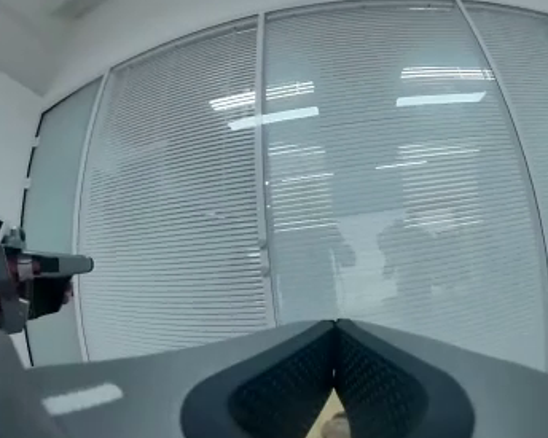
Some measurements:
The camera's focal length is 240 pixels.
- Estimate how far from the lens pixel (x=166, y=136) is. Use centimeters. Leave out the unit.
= 117.5
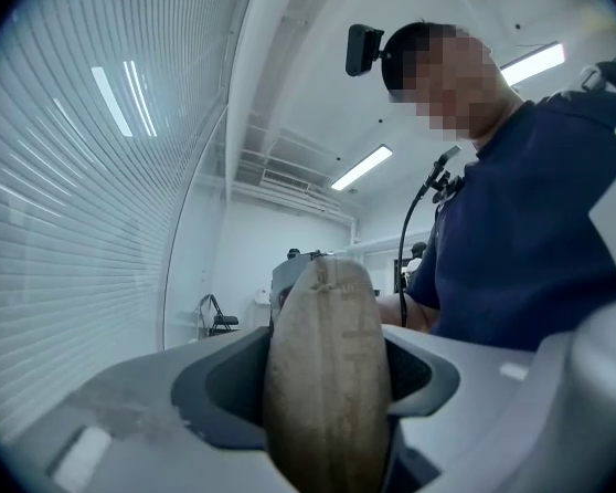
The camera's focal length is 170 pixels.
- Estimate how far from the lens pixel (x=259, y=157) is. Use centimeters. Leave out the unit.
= 298.4
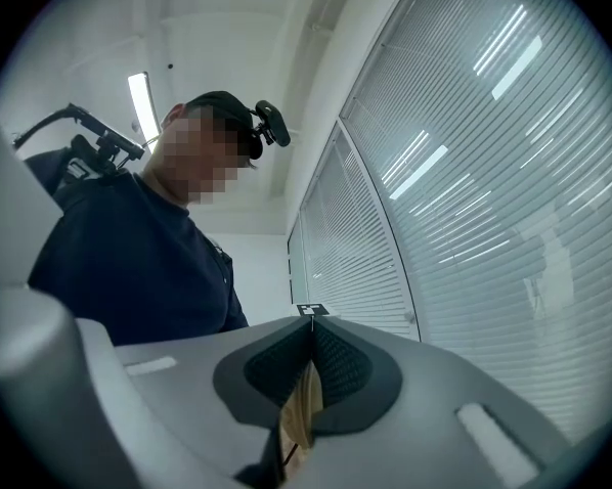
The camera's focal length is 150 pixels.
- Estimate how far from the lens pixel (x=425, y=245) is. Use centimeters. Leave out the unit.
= 39.8
